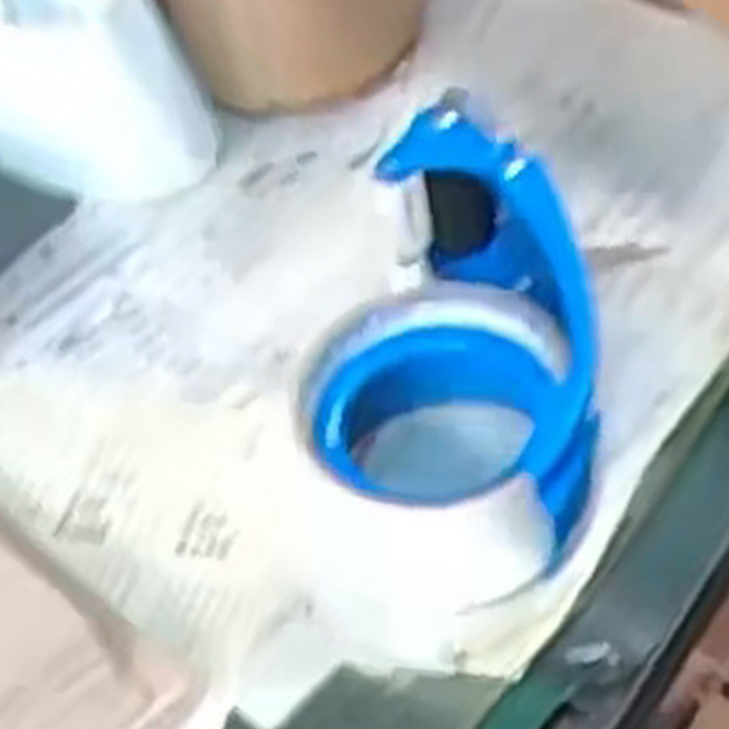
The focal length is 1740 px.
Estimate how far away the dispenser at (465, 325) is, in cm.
54.0
